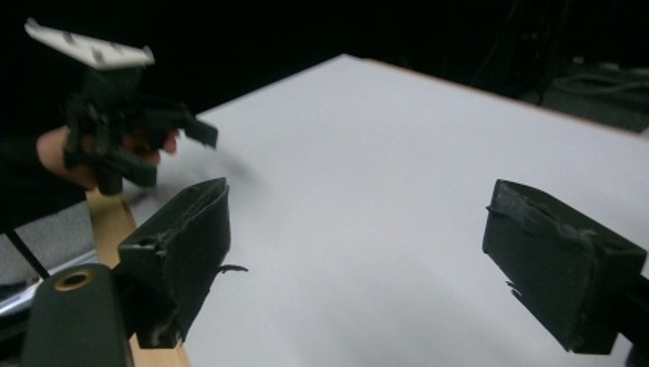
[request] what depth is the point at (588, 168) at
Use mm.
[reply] 347 mm
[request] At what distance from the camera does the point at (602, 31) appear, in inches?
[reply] 67.4 in
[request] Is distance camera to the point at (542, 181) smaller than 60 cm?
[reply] Yes
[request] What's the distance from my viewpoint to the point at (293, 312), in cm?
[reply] 27.1 cm
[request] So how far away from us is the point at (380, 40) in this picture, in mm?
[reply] 1567 mm
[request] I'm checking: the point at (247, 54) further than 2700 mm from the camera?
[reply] No
